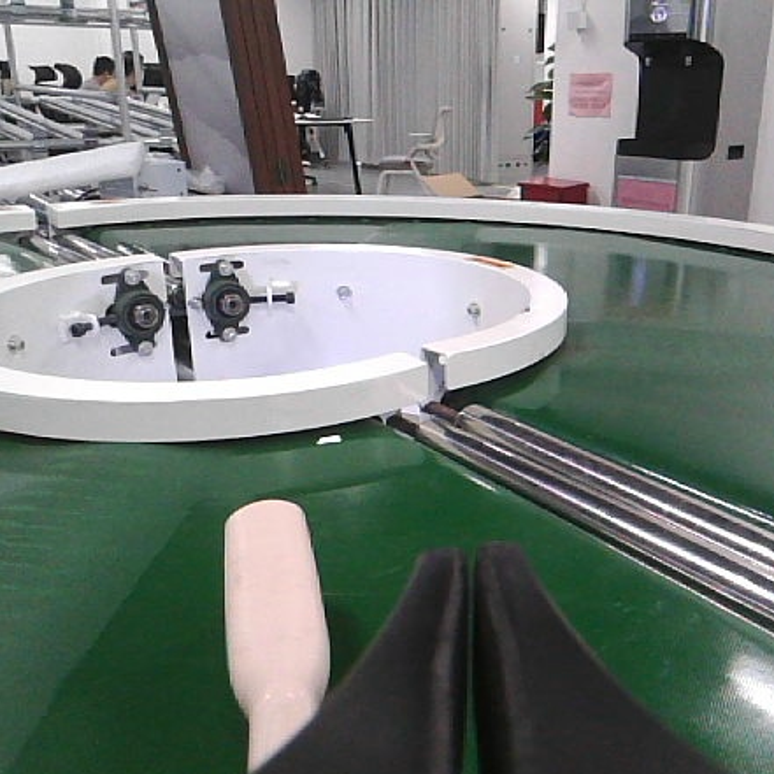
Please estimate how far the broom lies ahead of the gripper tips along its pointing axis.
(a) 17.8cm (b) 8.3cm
a
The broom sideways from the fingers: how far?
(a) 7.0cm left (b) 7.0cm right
a
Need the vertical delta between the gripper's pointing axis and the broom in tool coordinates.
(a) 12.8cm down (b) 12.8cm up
a
